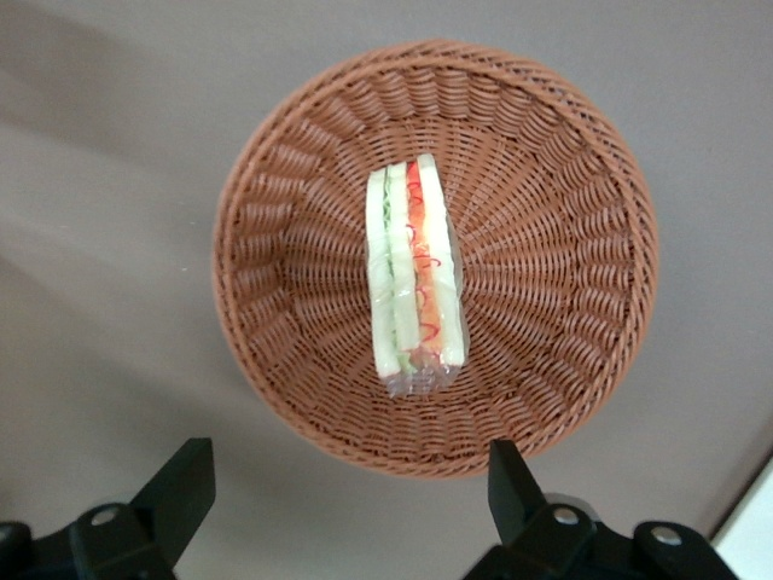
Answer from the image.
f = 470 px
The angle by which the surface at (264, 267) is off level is 62 degrees.
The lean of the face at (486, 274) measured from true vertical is 84 degrees.
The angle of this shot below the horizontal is 76 degrees.
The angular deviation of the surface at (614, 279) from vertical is 26 degrees.
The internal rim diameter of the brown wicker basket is 27.3 cm.
